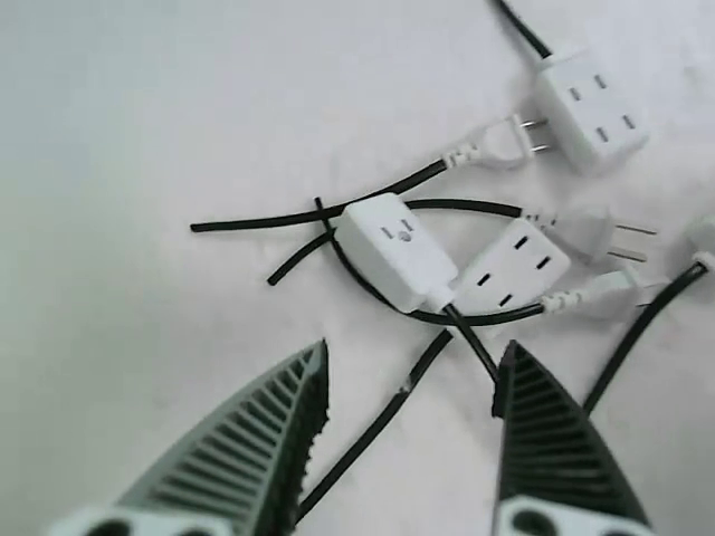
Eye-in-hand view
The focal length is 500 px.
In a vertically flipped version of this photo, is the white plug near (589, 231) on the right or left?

right

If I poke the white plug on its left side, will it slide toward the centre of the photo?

no

